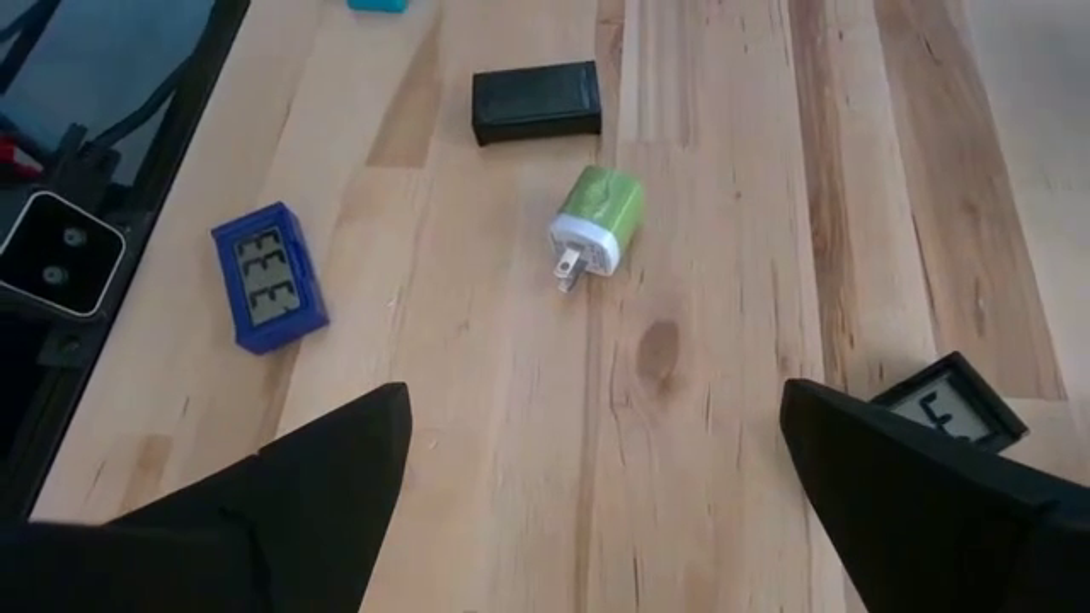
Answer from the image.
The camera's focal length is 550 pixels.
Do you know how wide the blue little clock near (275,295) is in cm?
3.7

